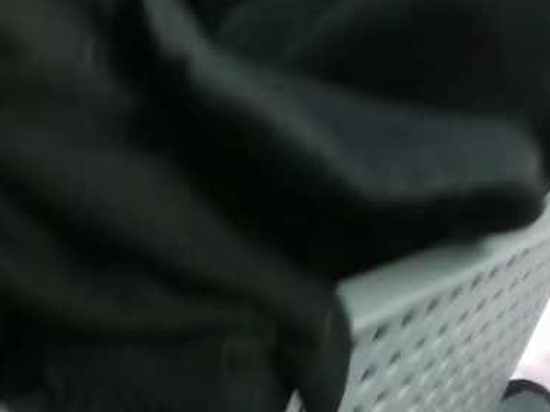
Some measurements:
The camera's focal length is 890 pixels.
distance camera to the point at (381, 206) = 13cm.
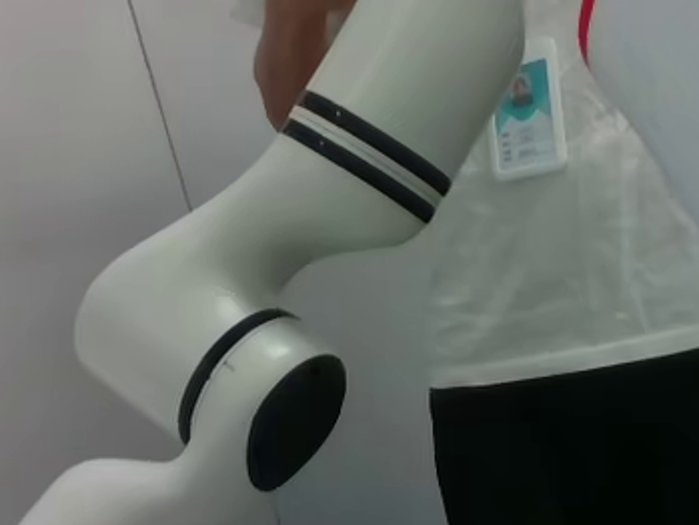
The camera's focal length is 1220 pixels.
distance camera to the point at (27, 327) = 139cm.
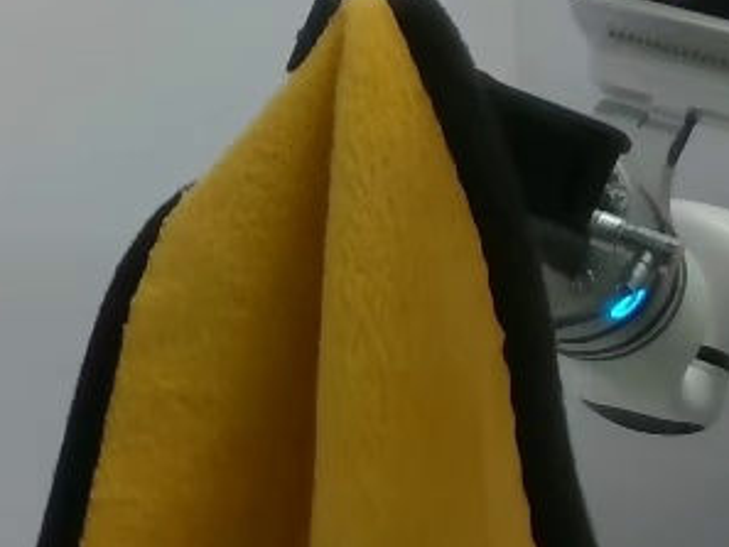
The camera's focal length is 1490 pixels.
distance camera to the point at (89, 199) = 87cm.
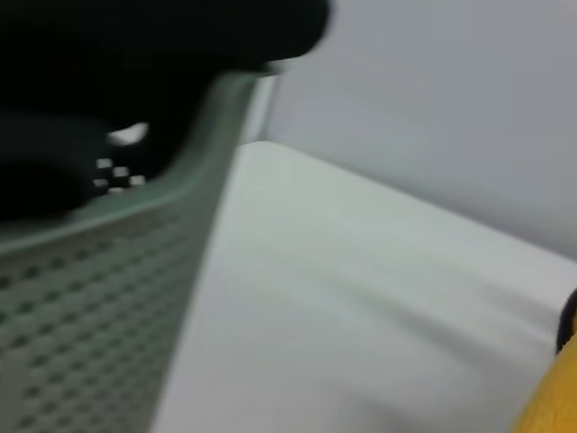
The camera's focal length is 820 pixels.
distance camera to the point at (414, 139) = 91cm.
